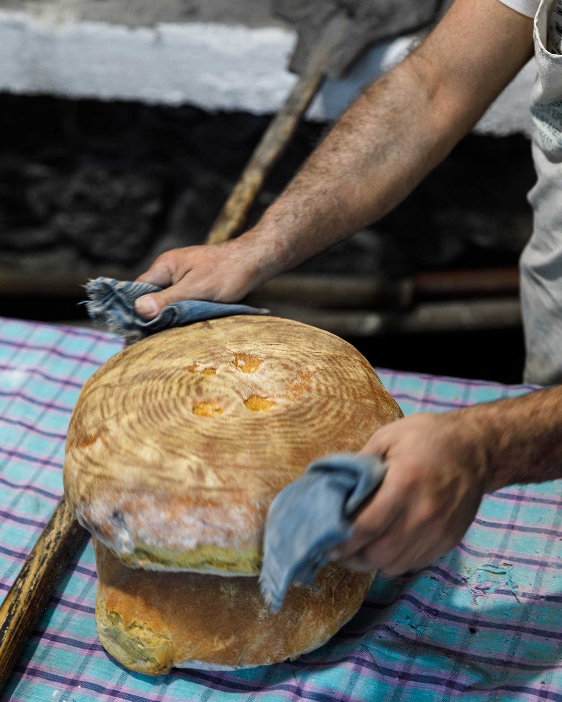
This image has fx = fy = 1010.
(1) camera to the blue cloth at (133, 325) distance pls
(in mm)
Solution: roughly 1029mm
